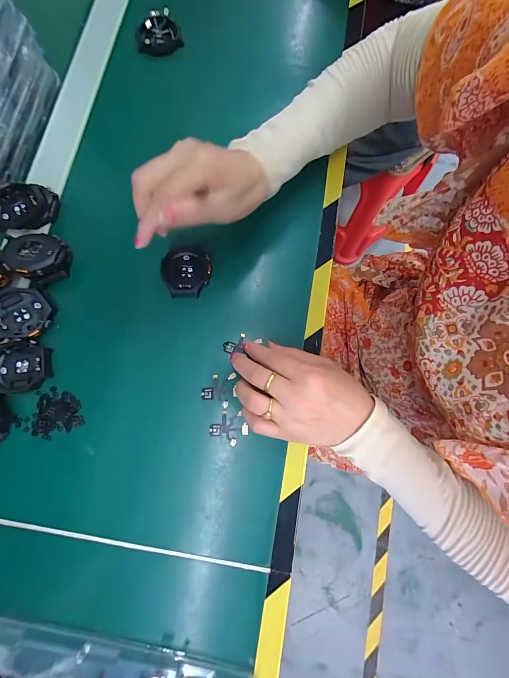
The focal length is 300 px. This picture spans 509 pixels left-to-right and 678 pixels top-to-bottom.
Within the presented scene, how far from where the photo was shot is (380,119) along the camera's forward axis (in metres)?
0.323

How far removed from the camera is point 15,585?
25.7 centimetres

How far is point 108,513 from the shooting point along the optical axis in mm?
258

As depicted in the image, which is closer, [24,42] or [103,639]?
[103,639]

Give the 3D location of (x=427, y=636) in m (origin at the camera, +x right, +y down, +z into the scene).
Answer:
(0.553, 0.950, 0.947)

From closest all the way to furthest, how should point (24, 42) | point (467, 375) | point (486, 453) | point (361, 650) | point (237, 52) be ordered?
1. point (486, 453)
2. point (467, 375)
3. point (24, 42)
4. point (237, 52)
5. point (361, 650)

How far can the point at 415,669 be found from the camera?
2.952 feet

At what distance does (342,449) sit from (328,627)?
3.394 feet

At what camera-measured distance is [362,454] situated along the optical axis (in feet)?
0.827

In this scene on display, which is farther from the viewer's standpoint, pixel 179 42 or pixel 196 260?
pixel 179 42

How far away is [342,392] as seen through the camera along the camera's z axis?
0.245m

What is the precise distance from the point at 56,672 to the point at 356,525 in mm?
949

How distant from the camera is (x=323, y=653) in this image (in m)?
0.902

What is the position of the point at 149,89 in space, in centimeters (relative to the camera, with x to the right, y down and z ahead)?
(-18.2, -43.2, 51.4)

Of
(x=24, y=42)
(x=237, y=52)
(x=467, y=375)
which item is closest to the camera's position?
(x=467, y=375)

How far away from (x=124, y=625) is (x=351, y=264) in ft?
3.689

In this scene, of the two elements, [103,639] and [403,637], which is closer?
[103,639]

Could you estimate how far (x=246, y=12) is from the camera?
515mm

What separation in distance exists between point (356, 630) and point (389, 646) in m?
0.111

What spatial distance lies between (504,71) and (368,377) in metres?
0.335

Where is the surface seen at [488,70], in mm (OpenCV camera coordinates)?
(128, -147, 163)

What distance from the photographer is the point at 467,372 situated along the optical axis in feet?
0.746

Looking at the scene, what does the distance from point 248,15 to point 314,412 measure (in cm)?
69.5
